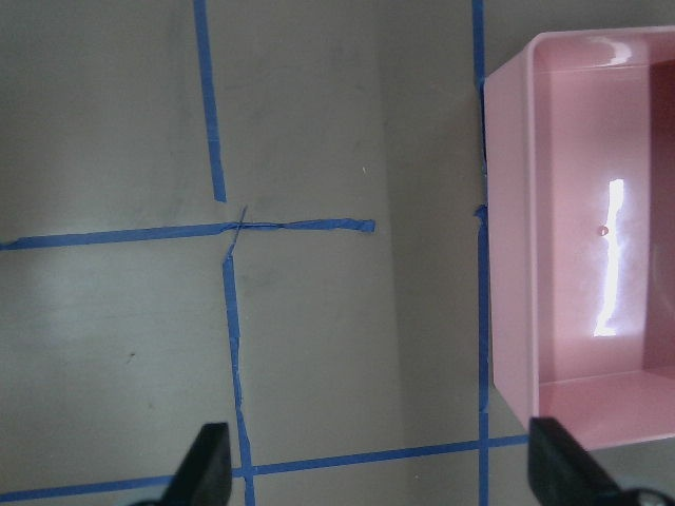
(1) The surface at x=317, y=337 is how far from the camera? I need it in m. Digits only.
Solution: 0.458
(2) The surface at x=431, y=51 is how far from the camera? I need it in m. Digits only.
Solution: 0.424
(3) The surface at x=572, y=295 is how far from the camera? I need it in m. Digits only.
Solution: 0.475
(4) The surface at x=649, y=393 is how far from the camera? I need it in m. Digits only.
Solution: 0.459
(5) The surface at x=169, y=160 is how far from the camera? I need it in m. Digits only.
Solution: 0.418
